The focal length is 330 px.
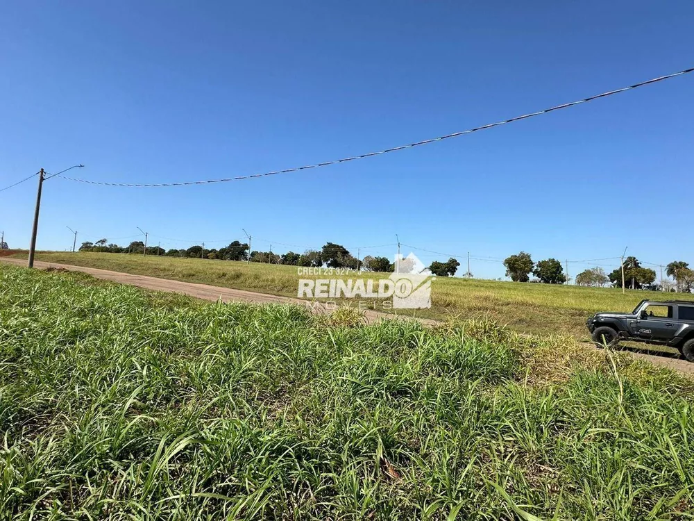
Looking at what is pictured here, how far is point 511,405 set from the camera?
11.2 ft

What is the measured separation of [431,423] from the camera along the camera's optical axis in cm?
313

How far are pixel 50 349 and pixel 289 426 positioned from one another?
11.0ft

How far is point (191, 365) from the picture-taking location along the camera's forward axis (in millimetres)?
3758

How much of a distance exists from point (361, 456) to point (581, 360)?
4222 mm

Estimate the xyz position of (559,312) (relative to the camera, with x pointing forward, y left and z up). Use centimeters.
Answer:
(1627, -1039, -256)

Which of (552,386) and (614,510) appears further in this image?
(552,386)

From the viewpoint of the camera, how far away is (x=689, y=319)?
340 inches

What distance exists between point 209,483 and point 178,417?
0.80 meters

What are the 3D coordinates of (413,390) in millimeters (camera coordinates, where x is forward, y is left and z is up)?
(3770, -758, -1465)

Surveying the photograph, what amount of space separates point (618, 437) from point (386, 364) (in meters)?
2.29

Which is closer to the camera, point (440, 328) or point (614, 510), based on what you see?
point (614, 510)

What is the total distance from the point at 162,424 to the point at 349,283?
2280 centimetres

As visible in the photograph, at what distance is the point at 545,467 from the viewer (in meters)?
2.63

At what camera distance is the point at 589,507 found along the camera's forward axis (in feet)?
6.95

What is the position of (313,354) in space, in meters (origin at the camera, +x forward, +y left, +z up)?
(4.49, 0.45, -1.27)

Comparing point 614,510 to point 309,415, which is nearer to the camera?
point 614,510

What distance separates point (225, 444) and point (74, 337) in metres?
3.58

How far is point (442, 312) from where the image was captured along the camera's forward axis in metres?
15.4

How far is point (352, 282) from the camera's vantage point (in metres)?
25.6

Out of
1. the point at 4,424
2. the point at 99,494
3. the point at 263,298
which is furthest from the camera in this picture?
the point at 263,298

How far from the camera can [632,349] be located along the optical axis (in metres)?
9.53

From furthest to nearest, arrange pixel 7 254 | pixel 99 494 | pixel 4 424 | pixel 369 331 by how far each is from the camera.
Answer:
pixel 7 254, pixel 369 331, pixel 4 424, pixel 99 494
